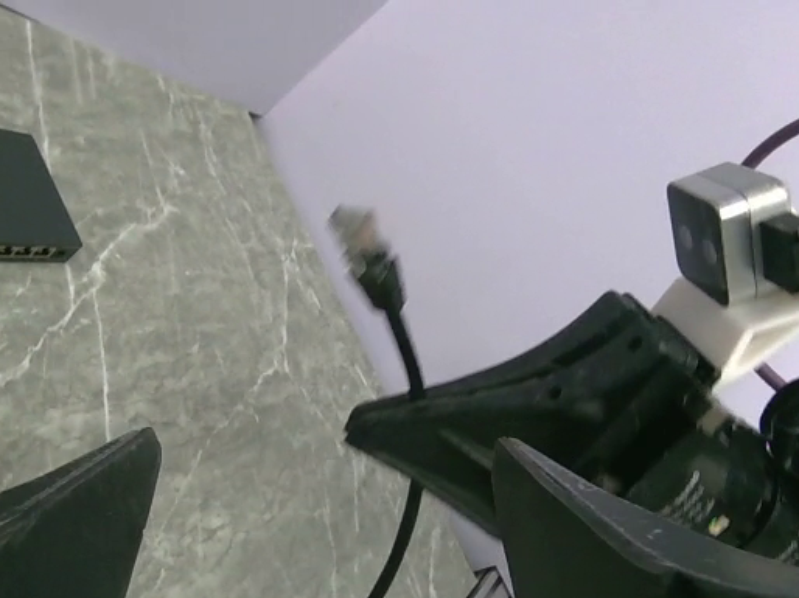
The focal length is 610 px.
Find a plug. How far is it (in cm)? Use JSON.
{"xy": [370, 260], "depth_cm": 17.1}
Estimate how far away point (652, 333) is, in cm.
21.2
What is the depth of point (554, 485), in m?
0.108
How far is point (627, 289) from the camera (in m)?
0.682
